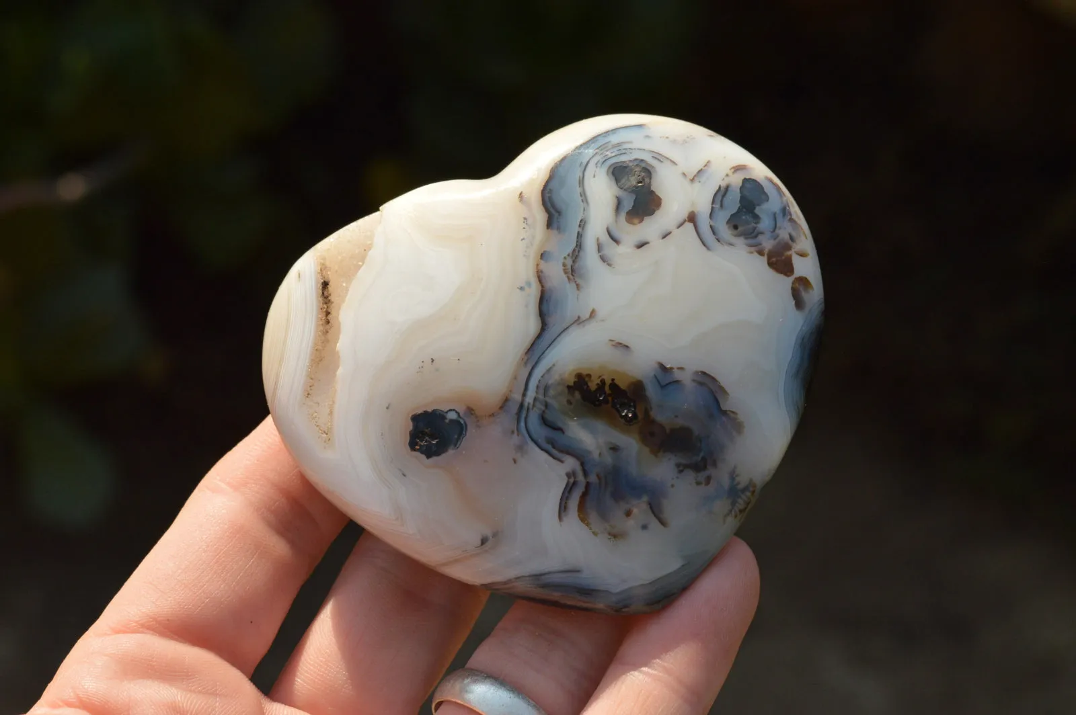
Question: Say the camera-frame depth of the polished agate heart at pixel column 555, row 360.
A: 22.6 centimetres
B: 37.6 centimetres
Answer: A: 22.6 centimetres

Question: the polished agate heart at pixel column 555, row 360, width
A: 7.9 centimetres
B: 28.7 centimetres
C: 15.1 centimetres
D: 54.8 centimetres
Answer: A: 7.9 centimetres

